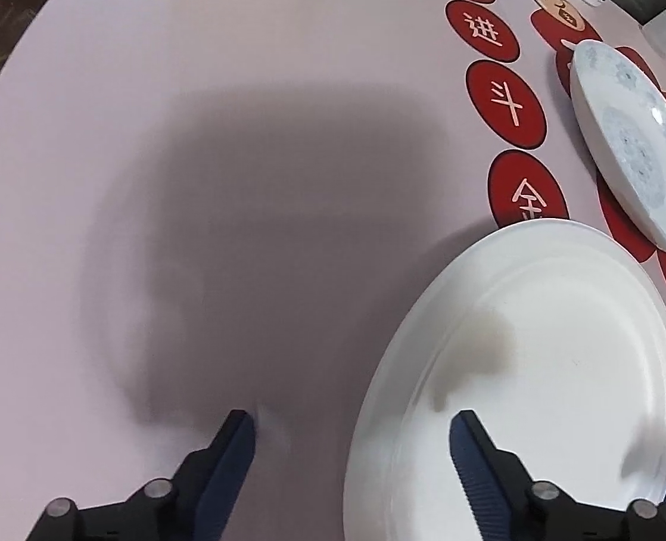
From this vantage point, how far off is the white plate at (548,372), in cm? Around 14.7 centimeters.
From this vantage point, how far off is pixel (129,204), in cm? Around 12.8 centimeters.
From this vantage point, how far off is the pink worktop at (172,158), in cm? Around 13.5 centimeters.
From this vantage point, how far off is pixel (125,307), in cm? Around 12.0 centimeters.
